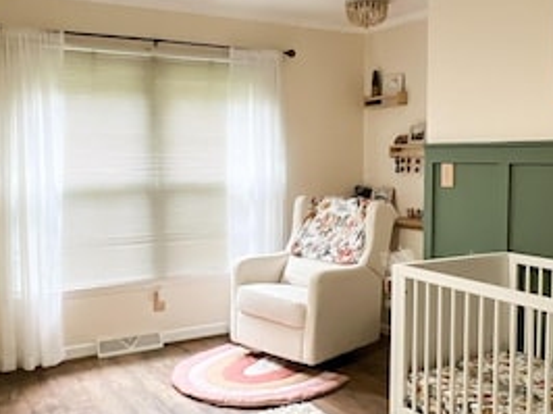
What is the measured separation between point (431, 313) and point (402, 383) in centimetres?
32

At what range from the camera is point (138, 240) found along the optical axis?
13.5ft

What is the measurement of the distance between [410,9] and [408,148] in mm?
975

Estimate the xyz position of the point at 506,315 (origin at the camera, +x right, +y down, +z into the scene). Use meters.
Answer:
(1.08, 0.50, 2.89)

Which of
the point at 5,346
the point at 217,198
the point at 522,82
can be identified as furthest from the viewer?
the point at 217,198

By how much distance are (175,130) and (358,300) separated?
167cm

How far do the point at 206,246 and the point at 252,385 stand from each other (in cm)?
124

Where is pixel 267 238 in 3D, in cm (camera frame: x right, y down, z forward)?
(-7, 23, 451)

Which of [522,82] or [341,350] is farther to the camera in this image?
[341,350]

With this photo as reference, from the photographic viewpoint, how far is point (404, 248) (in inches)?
174

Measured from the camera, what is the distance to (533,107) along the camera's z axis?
286cm

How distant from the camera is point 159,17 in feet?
13.4

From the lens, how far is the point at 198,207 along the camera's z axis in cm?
433

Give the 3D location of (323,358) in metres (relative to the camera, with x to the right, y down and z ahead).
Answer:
(0.27, 0.89, 3.61)

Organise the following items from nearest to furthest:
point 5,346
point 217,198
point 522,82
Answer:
point 522,82, point 5,346, point 217,198

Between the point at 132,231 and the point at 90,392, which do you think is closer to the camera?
the point at 90,392

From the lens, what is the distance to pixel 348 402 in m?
3.22

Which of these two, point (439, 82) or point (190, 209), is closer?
point (439, 82)

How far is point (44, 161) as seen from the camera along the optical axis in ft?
12.1

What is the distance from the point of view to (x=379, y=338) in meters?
4.18

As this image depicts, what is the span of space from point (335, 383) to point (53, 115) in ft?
7.54

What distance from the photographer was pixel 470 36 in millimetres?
3135

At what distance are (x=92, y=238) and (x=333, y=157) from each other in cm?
194
